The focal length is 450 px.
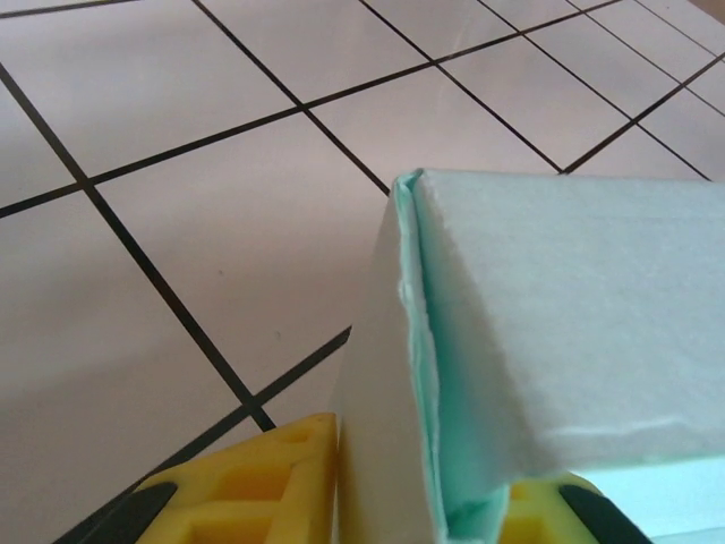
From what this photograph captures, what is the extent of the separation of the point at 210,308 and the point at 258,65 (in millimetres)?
136

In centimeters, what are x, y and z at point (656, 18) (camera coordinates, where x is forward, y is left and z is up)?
(41.0, -27.4, 23.6)

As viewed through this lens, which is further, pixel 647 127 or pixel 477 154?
pixel 647 127

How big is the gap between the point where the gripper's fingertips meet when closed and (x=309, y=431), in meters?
0.02

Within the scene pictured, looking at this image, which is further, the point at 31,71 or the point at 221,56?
the point at 221,56

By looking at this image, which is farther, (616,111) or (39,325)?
(616,111)

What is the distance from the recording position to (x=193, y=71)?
204mm

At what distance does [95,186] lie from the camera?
0.16 metres

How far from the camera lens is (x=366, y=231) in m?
0.18

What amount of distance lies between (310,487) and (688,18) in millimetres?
568

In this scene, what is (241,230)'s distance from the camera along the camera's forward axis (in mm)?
166

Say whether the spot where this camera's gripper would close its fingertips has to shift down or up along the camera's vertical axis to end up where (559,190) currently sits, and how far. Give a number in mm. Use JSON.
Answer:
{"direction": "up", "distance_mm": 45}

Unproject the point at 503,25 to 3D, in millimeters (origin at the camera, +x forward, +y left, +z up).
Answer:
(317, -102, 178)

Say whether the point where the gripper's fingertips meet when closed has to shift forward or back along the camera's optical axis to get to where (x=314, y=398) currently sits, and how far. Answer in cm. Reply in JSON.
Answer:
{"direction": "forward", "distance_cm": 4.6}

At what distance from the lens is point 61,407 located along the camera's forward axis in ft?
0.39

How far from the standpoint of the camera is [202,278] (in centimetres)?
15.2

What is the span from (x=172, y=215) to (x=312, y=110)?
89 mm

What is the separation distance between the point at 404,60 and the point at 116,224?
18.5 centimetres

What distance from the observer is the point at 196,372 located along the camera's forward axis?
0.442 feet

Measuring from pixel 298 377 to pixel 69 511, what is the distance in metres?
0.07

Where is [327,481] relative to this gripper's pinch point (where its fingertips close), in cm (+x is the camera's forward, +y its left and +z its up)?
(-1.8, 0.7, -0.1)

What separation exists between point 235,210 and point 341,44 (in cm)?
13.5

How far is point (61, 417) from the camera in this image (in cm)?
11.9

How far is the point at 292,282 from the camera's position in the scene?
0.524 feet

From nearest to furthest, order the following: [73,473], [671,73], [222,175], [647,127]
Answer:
[73,473] < [222,175] < [647,127] < [671,73]

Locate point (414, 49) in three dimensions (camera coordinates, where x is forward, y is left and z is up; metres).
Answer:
(0.267, -0.032, 0.135)

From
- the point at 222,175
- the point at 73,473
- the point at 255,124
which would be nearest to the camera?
the point at 73,473
